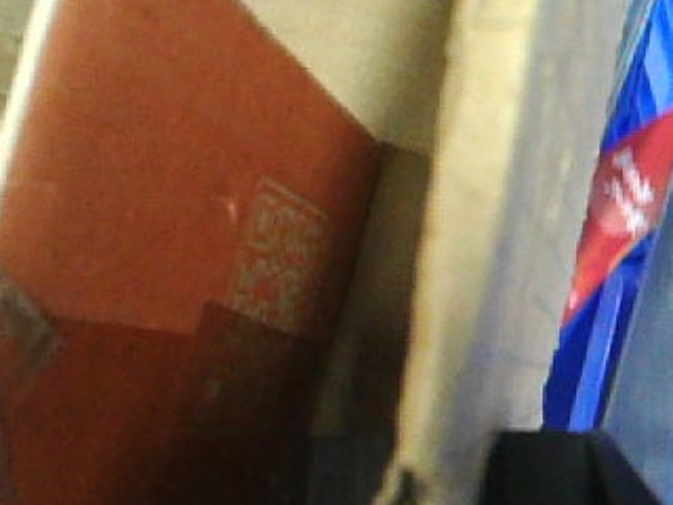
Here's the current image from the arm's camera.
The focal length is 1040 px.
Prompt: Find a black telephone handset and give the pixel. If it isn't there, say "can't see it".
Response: can't see it

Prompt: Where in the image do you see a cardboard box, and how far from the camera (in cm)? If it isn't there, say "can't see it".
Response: x=531, y=70, 9 cm

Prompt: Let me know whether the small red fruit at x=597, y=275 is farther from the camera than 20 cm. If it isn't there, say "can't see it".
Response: can't see it

